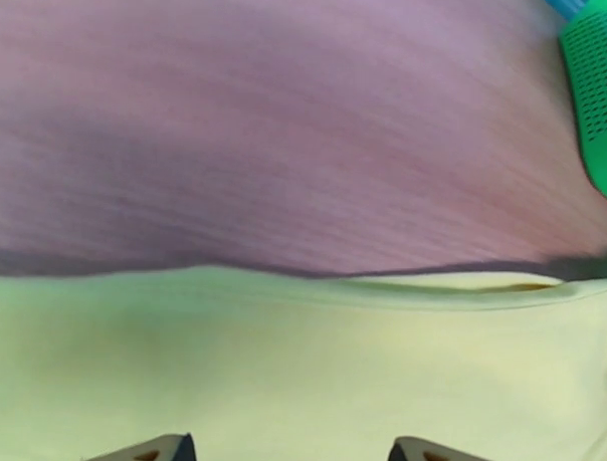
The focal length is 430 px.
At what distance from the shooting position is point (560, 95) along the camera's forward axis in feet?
0.987

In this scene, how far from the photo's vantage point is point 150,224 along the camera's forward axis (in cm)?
16.6

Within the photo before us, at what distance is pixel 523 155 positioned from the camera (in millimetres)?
258

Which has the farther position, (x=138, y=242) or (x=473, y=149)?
(x=473, y=149)

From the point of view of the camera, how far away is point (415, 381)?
18.9 cm

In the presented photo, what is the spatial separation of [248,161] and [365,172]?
5.8cm

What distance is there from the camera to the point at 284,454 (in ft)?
0.526

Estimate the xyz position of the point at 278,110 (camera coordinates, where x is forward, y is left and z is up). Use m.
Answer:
(0.199, 0.012, 0.058)

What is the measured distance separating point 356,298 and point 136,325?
97mm

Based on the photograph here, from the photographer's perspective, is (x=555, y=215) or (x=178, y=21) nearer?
(x=178, y=21)

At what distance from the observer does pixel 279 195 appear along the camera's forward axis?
0.619ft

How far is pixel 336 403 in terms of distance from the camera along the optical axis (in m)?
0.174

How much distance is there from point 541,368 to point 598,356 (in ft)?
0.256

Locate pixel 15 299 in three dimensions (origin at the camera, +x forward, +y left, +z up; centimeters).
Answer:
(13.9, 11.6, -2.6)

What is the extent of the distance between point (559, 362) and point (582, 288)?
6.0 centimetres

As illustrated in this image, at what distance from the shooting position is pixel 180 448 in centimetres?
7.9

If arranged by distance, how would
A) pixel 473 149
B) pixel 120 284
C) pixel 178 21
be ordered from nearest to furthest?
pixel 120 284, pixel 178 21, pixel 473 149

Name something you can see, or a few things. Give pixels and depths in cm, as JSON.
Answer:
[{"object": "yellow cloth", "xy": [321, 365], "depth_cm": 17.6}]
